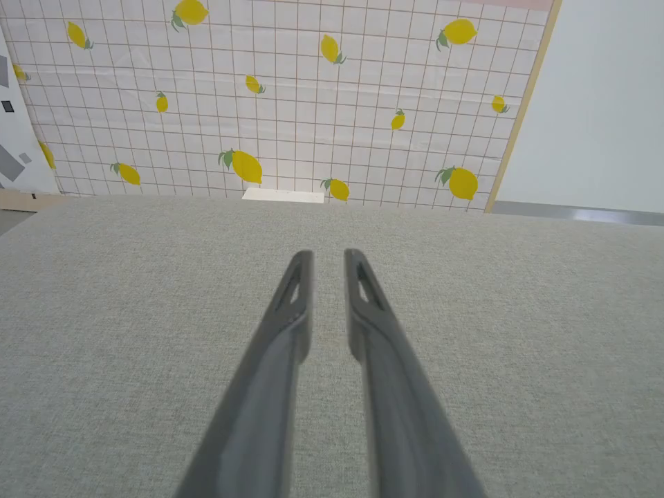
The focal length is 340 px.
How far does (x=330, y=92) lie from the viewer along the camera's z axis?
79.6 centimetres

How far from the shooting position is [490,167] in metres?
0.903

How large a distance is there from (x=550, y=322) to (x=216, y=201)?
0.363 meters

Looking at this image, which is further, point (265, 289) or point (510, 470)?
point (265, 289)

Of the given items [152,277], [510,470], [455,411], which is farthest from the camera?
[152,277]

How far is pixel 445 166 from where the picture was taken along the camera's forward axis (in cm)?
90.2

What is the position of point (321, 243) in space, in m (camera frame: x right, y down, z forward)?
(-0.010, -0.006, 0.337)

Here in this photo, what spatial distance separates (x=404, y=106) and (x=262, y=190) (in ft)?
1.406

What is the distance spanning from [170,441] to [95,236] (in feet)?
0.814

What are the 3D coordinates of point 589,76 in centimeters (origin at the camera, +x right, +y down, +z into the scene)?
(67.7, -45.4, 88.0)

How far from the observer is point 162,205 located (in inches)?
15.60

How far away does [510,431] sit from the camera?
194 millimetres

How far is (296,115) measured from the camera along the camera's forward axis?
2.712ft

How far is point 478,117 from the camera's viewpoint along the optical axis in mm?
828

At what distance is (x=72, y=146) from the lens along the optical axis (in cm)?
87.6

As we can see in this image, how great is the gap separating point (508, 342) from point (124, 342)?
0.880ft

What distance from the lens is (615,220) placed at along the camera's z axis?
115.7 centimetres

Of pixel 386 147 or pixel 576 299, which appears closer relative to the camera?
pixel 576 299

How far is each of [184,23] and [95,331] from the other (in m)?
0.757

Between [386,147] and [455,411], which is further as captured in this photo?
[386,147]

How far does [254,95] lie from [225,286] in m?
0.670

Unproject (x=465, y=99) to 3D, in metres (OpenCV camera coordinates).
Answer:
(0.318, -0.357, 0.804)

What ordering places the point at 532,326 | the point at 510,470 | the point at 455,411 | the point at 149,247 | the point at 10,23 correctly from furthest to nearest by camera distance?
the point at 10,23
the point at 149,247
the point at 532,326
the point at 455,411
the point at 510,470
